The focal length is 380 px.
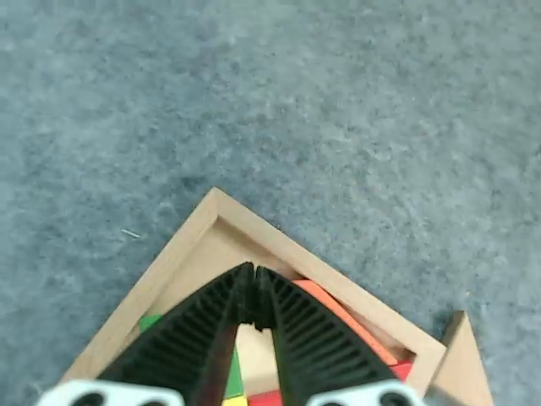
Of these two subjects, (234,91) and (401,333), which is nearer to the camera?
(401,333)

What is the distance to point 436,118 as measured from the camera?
200 mm

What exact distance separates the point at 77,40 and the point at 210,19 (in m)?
0.067

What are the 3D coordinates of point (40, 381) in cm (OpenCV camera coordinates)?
(-9.3, 6.9, 14.7)

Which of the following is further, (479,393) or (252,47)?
(252,47)

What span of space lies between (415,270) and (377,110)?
0.083 m

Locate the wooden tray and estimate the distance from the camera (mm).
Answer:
(172, 253), 158 mm

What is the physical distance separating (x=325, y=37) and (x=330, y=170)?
0.249 feet

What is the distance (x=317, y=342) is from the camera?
90 mm

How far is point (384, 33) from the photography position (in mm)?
211

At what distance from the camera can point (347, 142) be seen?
7.49 inches

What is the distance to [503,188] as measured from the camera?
19.4 cm

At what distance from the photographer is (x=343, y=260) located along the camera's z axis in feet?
0.572

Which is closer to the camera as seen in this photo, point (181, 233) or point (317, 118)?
point (181, 233)

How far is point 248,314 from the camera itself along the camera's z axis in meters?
0.114

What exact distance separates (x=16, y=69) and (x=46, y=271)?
3.85 inches

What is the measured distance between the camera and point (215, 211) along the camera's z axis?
165 millimetres

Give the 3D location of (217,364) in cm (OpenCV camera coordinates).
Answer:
(-1.5, 3.8, 9.1)
